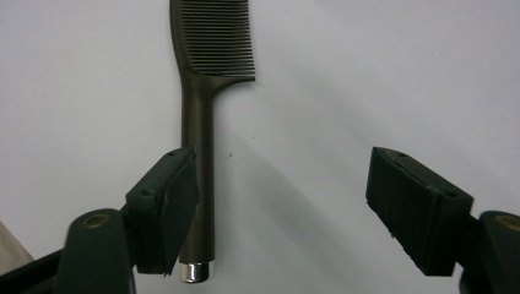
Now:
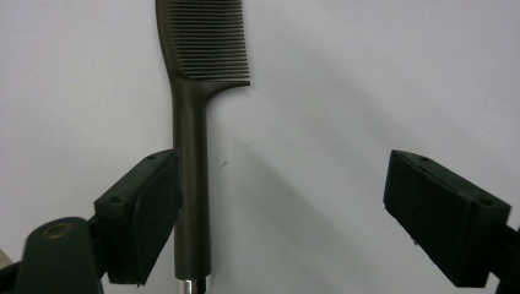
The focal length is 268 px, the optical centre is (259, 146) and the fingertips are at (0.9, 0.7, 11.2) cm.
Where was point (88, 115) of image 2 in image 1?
[103, 109]
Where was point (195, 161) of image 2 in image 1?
[201, 150]
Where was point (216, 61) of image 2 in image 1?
[224, 57]
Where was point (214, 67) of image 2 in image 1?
[221, 63]
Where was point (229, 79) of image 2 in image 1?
[236, 74]
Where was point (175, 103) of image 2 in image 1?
[185, 96]
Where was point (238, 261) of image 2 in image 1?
[241, 251]
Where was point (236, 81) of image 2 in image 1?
[242, 76]
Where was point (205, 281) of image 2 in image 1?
[208, 267]
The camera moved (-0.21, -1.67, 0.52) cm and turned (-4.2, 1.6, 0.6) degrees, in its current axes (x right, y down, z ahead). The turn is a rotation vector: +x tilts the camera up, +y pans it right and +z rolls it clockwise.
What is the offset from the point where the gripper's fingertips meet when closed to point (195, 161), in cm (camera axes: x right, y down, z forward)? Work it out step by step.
Same point in image 1: (201, 150)
Lens distortion: small
Without the rotation = (201, 150) rotated by (4.2, -1.6, -0.6) degrees = (193, 131)
Shift in y = 131 - 161 = -30 px
Pixels from centre = 131 - 146 = -15 px
Depth = (focal length * move down - pixels from centre * move ahead) / shift = (268 * (-1.67) - (-15) * 0.52) / (-30) = (-447.56 - (-7.8)) / (-30) = -439.76 / (-30) = 14.7 cm
Right of the camera = (x - centre x) * depth / focal length = (195 - 259) * 14.7 / 268 = -3.5 cm
Down from the camera = (y - centre y) * depth / focal length = (161 - 146) * 14.7 / 268 = 0.8 cm
From the fingertips = (right, down, depth) - fingertips = (-3.5, 0.8, 14.7) - (0.9, 0.7, 11.2) = (-4.4, 0.1, 3.5) cm
Between the fingers? no
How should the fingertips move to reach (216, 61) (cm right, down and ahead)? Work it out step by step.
Same point in image 1: (224, 57)
Lens distortion: small
Without the rotation = (224, 57) rotated by (4.2, -1.6, -0.6) degrees = (214, 35)
Shift in y = 35 - 61 = -26 px
Pixels from centre = 35 - 146 = -111 px
Depth = (focal length * move down - pixels from centre * move ahead) / shift = (268 * (-1.67) - (-111) * 0.52) / (-26) = (-447.56 - (-57.72)) / (-26) = -389.84 / (-26) = 15.0 cm
Right of the camera = (x - centre x) * depth / focal length = (216 - 259) * 15.0 / 268 = -2.4 cm
Down from the camera = (y - centre y) * depth / focal length = (61 - 146) * 15.0 / 268 = -4.8 cm
From the fingertips = (right, down, depth) - fingertips = (-2.4, -4.8, 15.0) - (0.9, 0.7, 11.2) = (-3.3, -5.5, 3.8) cm
Between the fingers? no
